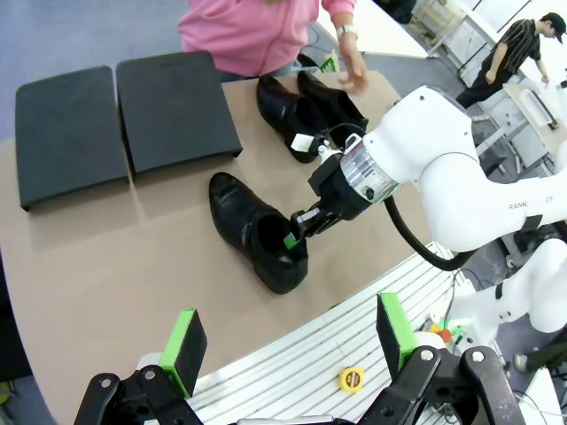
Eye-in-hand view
Operator: Work out whether the yellow tape roll at <352, 380> or the black glossy shoe at <252, 230> is the more distant one. Return JSON.
Robot: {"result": "yellow tape roll"}
Operator: I want to know how far the stand at <125, 116> is from the camera. Answer in mm. Return JSON.
Robot: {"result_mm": 534}
Operator: does point <398, 145> sit closer to the lens than point <494, 254> does
Return JSON.
Robot: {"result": true}
